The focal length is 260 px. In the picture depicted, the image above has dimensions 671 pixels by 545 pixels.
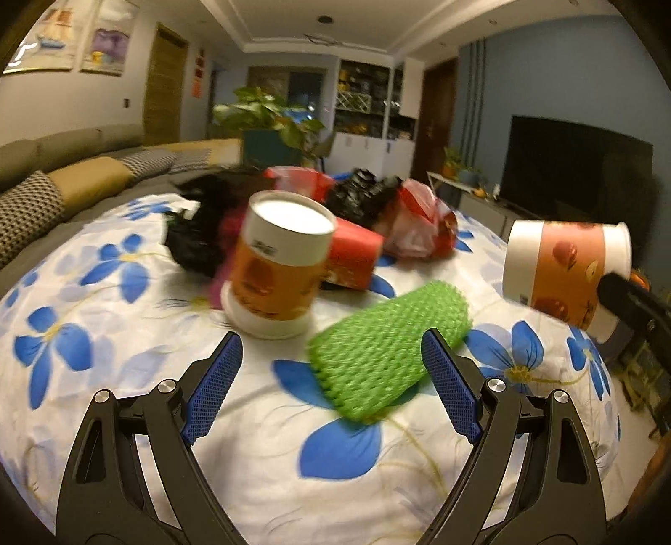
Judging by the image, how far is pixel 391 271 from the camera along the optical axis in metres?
0.265

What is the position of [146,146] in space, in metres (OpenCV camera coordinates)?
(-1.895, -1.248, 1.815)

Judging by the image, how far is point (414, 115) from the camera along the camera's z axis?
3821 millimetres

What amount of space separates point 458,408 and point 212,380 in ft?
0.287

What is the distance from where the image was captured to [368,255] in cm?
21.0

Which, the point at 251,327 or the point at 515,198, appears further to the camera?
the point at 515,198

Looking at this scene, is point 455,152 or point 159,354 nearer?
point 159,354

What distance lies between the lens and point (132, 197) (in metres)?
1.061

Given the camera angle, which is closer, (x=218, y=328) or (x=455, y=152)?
(x=218, y=328)

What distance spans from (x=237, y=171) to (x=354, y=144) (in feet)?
16.436

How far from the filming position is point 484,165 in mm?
2346

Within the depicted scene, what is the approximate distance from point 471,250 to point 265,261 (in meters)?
0.258

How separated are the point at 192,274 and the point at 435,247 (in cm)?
25.2

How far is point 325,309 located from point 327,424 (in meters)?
0.103

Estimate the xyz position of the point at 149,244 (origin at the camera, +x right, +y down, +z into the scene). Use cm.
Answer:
(-20.5, -3.0, 22.9)

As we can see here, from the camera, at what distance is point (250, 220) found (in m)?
0.144

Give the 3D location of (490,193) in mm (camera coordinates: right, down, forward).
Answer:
(1642, -829, 2261)

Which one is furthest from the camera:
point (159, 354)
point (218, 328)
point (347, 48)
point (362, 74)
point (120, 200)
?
point (362, 74)

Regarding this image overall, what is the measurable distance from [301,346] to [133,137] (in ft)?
8.267

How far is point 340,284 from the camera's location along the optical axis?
0.736 ft

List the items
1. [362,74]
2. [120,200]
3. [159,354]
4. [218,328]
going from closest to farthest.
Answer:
[159,354], [218,328], [120,200], [362,74]

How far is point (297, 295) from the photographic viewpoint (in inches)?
6.29

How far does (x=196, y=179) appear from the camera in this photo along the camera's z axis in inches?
7.38
